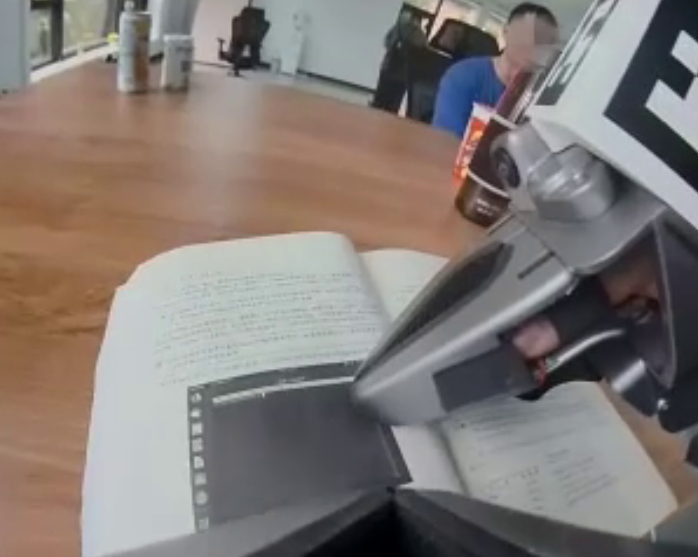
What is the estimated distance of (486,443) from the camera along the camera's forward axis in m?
0.181

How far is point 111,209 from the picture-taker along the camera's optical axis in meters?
0.304

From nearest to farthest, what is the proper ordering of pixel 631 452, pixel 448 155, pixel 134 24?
pixel 631 452, pixel 134 24, pixel 448 155

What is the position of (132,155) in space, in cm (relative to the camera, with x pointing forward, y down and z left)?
(39.4, -15.2, 26.4)

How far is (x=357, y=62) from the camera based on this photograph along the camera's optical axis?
5623 mm

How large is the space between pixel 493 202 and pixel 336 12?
643.8 cm

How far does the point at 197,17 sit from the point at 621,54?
7256 mm

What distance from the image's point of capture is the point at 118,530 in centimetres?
12.4

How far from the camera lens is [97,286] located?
0.762ft

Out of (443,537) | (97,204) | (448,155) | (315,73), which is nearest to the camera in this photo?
(443,537)

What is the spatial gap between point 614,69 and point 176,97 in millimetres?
731

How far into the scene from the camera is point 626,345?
0.110 metres

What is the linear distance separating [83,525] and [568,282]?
0.222m

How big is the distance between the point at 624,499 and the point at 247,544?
0.751 feet

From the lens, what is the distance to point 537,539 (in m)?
0.057

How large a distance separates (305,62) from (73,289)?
6689 millimetres

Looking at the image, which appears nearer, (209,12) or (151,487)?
(151,487)

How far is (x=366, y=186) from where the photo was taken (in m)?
0.477

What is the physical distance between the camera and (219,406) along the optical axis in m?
0.176

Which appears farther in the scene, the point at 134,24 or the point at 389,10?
the point at 389,10

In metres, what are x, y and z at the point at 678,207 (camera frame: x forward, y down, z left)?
(0.069, -0.021, -0.084)

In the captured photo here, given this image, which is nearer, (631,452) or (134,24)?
(631,452)

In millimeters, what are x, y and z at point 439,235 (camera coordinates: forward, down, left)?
(424, -54, -110)
